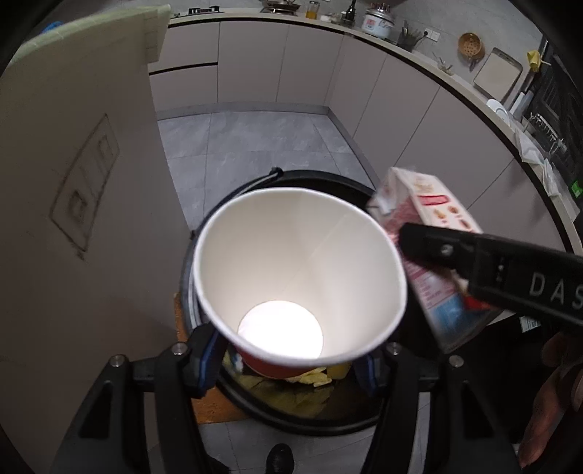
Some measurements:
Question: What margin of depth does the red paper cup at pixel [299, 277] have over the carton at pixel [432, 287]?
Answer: 2.8 centimeters

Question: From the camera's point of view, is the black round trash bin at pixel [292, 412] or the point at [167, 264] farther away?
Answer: the point at [167, 264]

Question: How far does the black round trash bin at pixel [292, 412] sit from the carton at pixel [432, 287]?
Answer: 12.5 centimeters

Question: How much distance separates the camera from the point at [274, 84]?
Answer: 128.8 centimeters

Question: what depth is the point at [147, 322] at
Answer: 33.4 centimeters

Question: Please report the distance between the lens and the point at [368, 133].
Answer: 114.3 centimeters

